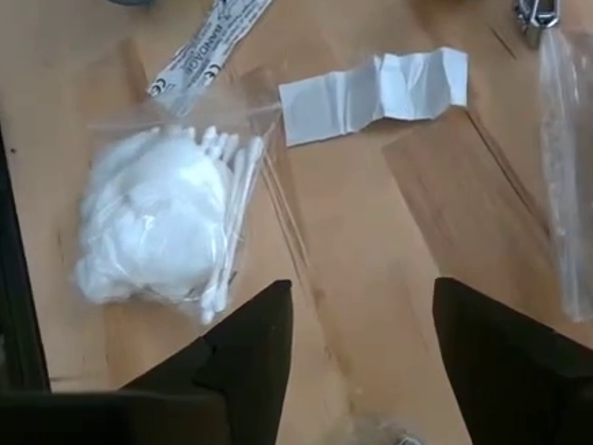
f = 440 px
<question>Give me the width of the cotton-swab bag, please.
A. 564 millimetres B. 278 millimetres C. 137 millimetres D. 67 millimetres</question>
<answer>D. 67 millimetres</answer>
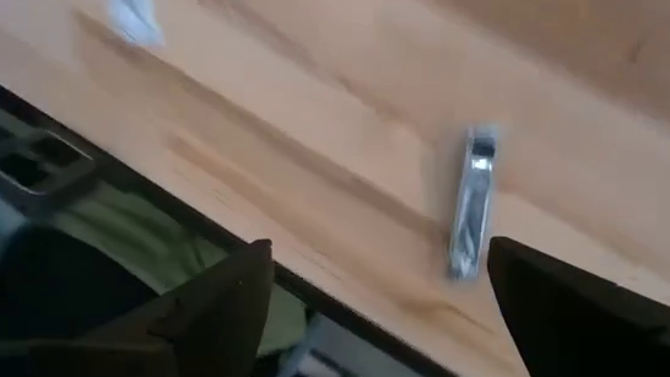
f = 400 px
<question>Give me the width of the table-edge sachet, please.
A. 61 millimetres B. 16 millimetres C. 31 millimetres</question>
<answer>B. 16 millimetres</answer>
